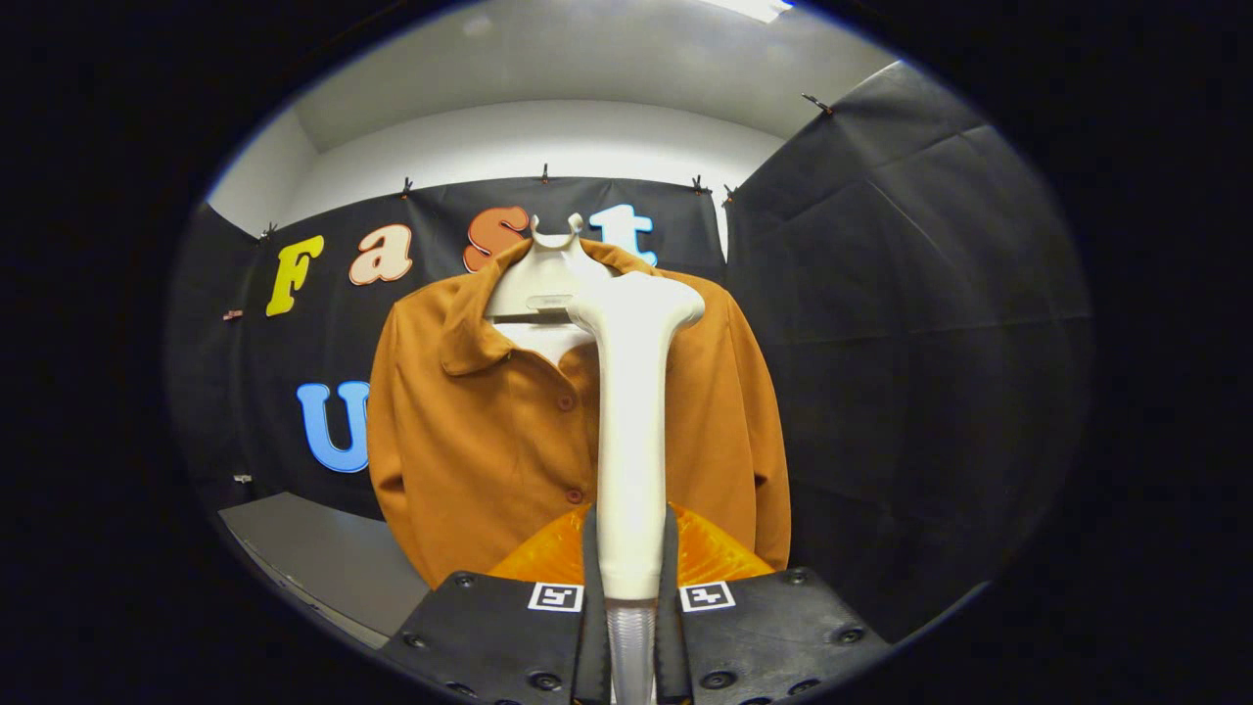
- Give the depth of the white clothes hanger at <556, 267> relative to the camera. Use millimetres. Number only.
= 324
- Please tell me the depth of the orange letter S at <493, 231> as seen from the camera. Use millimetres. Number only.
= 825
